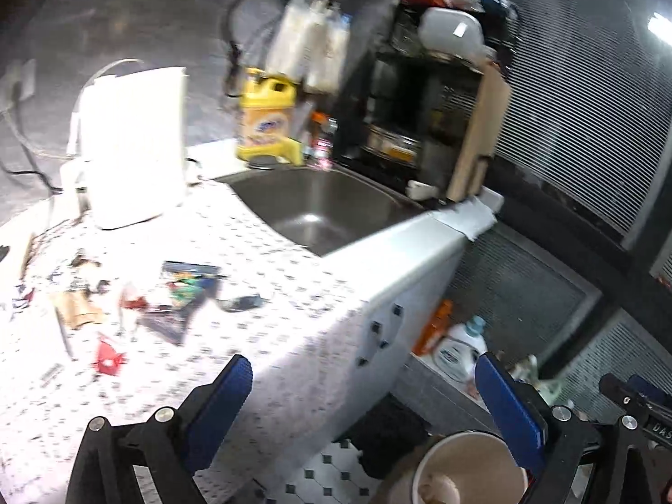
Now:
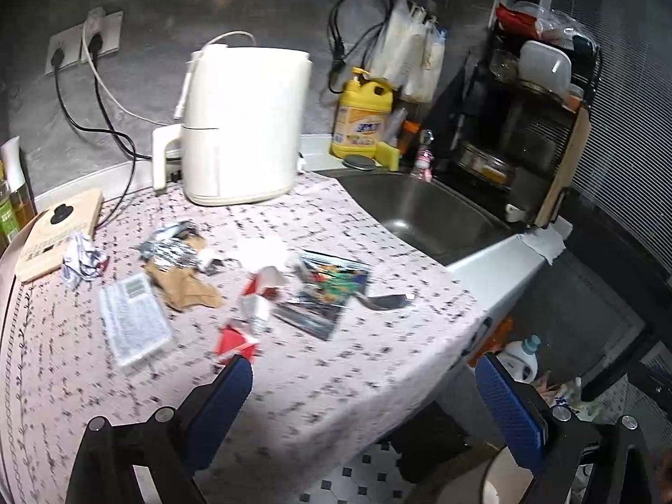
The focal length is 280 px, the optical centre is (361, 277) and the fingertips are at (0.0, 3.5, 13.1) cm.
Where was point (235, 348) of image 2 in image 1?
[107, 358]
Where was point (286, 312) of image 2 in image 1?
[148, 322]
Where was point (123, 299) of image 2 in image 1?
[37, 325]
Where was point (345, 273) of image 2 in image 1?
[199, 279]
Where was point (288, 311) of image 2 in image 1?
[149, 320]
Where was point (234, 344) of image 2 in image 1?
[107, 354]
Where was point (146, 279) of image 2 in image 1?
[52, 305]
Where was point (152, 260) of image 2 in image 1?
[52, 288]
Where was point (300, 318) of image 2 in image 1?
[158, 326]
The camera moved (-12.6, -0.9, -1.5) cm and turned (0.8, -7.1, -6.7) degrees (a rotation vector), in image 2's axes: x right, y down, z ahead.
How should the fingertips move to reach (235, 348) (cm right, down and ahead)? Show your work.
Same point in image 1: (107, 358)
Lens distortion: too large to triangulate
Depth by eye ≈ 23.0 cm
Right of the camera ≈ -11.5 cm
Down from the camera ≈ 6.4 cm
From the fingertips = (right, down, depth) - fingertips = (-11.5, 6.4, 23.0) - (0.0, 3.5, 13.1) = (-11.5, 2.9, 9.9) cm
Between the fingers? no
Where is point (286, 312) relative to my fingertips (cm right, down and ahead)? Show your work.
Same point in image 1: (148, 322)
Lens distortion: too large to triangulate
Depth by eye ≈ 27.4 cm
Right of the camera ≈ -7.6 cm
Down from the camera ≈ 3.5 cm
From the fingertips = (right, down, depth) - fingertips = (-7.6, 3.5, 27.4) - (0.0, 3.5, 13.1) = (-7.6, 0.0, 14.3) cm
Between the fingers? no
